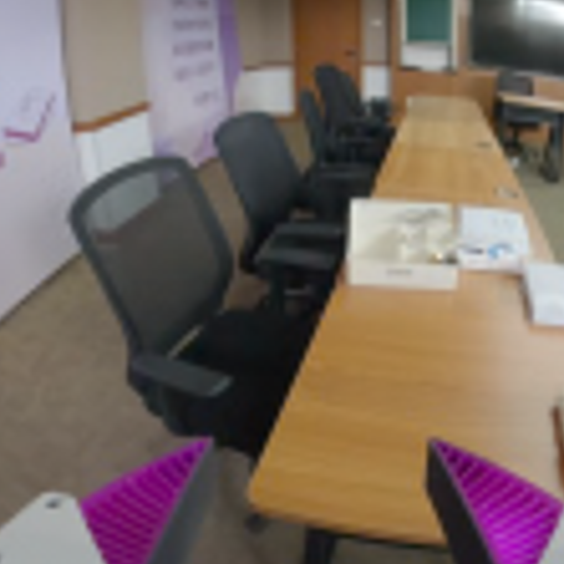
What distance is point (73,83) from the camera at?
A. 851.7 cm
B. 228.1 cm
C. 440.8 cm
D. 118.1 cm
B.
how far between point (73,83) and point (490,287)
A. 176.4 cm
B. 253.6 cm
C. 122.8 cm
B.
Estimate the camera's range to point (515,373).
A. 28.5 cm
B. 61.9 cm
B.
Distance to point (215,241) exceeds distance to point (429,393) by how much?
A. 138.9 cm
B. 263.3 cm
C. 73.3 cm
C.
distance from camera to point (485,551)?
A. 5.5 cm
B. 8.0 cm
C. 3.7 cm
B.
How far is point (429,215) from me, looking through this camera?
A. 233.1 cm
B. 89.6 cm
C. 55.5 cm
D. 144.5 cm
B.
